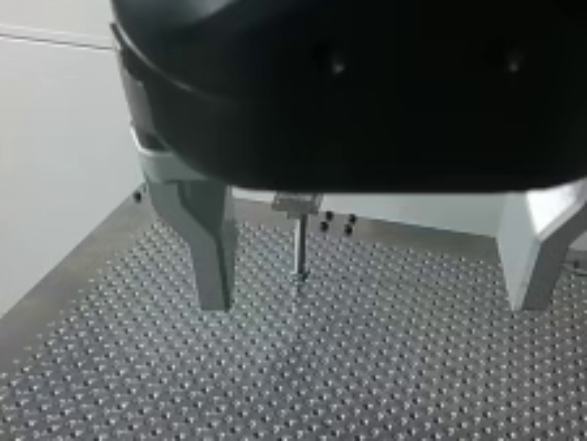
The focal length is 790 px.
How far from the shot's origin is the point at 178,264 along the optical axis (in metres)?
0.867

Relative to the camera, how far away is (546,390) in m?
0.700

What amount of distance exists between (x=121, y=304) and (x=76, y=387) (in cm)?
12.9

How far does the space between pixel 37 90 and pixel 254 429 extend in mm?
1160

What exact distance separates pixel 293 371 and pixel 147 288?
0.201 metres

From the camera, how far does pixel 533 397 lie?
690mm

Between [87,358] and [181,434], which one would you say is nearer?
[181,434]

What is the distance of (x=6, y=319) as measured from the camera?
0.771m

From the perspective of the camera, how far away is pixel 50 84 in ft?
5.231

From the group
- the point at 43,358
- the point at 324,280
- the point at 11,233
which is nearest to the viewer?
the point at 43,358

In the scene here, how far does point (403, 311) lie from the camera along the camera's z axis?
802mm

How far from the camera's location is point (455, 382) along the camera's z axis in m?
0.706

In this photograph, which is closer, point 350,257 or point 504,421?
point 504,421

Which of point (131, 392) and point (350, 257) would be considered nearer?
point (131, 392)

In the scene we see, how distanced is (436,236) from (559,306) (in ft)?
0.588

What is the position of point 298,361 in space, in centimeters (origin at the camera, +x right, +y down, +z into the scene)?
(0.5, 13.0, 72.6)

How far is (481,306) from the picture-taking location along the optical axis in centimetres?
81.7

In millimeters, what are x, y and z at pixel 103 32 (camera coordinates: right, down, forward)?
(-365, -359, 1549)

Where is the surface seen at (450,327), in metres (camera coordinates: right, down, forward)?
(0.156, 0.107, 0.783)

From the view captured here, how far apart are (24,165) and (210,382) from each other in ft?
3.823

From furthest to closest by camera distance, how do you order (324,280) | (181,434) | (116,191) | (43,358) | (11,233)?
(11,233)
(116,191)
(324,280)
(43,358)
(181,434)

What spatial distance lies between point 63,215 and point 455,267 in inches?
43.25

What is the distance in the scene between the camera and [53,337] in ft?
2.437
